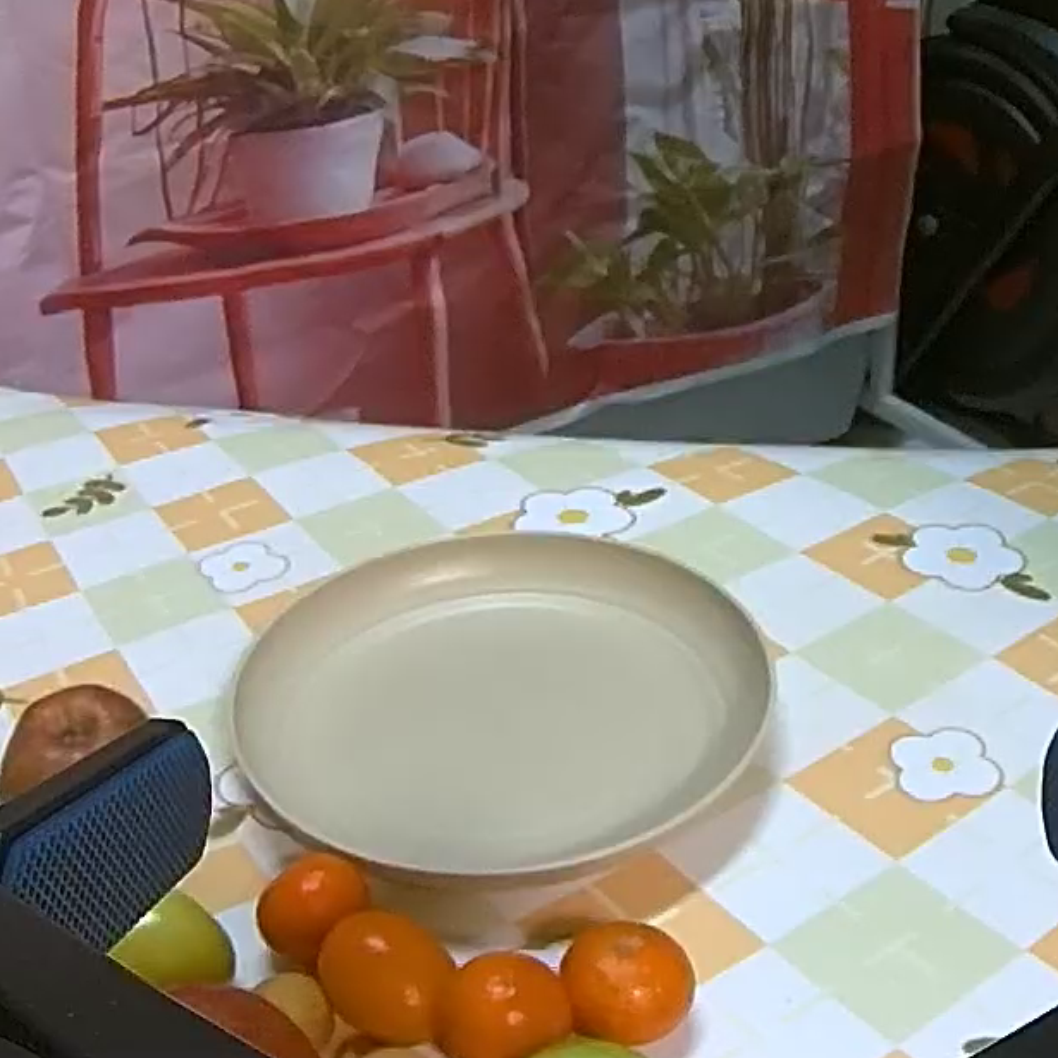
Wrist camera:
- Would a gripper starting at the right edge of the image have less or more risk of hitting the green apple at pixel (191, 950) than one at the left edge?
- Less.
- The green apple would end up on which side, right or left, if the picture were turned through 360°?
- Left.
